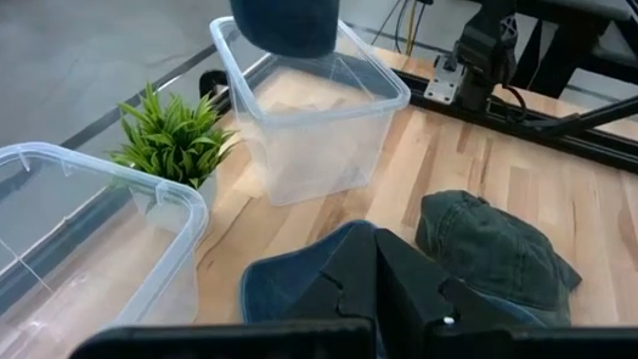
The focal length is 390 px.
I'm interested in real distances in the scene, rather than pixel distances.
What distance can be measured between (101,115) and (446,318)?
7.300ft

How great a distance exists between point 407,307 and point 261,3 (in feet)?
1.167

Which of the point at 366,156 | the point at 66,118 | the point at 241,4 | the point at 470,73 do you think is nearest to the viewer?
the point at 241,4

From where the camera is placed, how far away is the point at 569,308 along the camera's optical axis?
1.300 feet

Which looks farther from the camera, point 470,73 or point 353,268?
point 470,73

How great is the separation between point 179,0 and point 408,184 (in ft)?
9.938

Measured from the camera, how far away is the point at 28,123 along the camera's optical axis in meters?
1.882

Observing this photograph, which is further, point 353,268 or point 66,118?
point 66,118

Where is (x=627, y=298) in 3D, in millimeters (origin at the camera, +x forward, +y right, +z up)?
(443, 367, -142)

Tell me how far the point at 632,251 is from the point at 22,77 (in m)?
2.648

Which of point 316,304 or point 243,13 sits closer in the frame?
point 316,304

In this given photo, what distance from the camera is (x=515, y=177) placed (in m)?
0.584

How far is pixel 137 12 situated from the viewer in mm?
2785

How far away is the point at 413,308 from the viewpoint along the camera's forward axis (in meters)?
0.066

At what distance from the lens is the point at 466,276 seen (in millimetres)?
421

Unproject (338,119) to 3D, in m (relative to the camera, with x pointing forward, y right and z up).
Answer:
(0.409, 0.021, 0.062)

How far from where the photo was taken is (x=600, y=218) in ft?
1.755

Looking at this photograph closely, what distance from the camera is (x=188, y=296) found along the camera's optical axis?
0.372 m

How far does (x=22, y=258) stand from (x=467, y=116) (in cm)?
64.3

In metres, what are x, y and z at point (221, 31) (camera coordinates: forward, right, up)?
(0.529, -0.129, 0.198)

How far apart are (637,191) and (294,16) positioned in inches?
23.09

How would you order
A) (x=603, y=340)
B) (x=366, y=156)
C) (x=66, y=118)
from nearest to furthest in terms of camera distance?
1. (x=603, y=340)
2. (x=366, y=156)
3. (x=66, y=118)

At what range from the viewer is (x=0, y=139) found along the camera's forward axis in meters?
1.794
